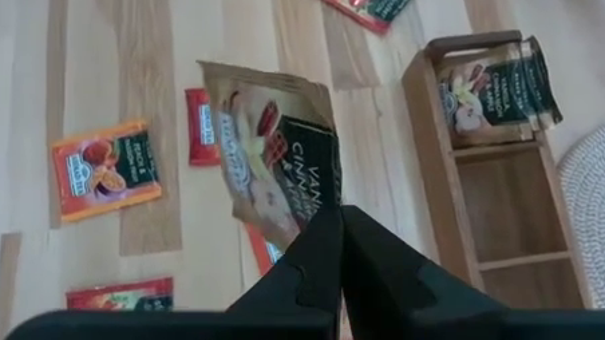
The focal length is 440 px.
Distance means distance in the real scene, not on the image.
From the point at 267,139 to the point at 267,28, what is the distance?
0.887 feet

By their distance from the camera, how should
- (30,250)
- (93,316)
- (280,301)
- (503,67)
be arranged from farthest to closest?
(30,250) > (503,67) > (280,301) > (93,316)

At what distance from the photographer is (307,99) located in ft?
0.357

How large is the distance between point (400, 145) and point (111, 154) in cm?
22.9

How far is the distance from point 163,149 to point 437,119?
8.19 inches

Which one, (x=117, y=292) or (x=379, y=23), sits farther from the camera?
(x=379, y=23)

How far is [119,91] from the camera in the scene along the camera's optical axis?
348mm

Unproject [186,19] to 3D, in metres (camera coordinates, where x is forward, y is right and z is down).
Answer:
(0.366, -0.100, -0.130)

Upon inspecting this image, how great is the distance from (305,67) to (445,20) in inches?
5.27

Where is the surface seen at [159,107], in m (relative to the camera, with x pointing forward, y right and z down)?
(0.347, -0.115, -0.051)

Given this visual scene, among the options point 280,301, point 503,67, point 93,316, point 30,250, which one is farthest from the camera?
point 30,250

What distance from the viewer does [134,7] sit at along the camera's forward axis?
366 millimetres

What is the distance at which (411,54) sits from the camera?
37.1 centimetres

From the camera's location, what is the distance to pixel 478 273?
0.285m

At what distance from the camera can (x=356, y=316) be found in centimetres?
8.7

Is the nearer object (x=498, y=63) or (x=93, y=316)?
(x=93, y=316)

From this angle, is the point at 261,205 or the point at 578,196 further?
the point at 578,196

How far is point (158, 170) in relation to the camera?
0.336m

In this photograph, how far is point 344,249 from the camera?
8.7 cm

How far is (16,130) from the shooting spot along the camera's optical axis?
33.7 cm

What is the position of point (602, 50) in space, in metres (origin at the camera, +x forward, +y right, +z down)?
(0.382, 0.268, -0.107)

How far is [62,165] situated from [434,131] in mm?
282

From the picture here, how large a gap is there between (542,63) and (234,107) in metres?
0.256
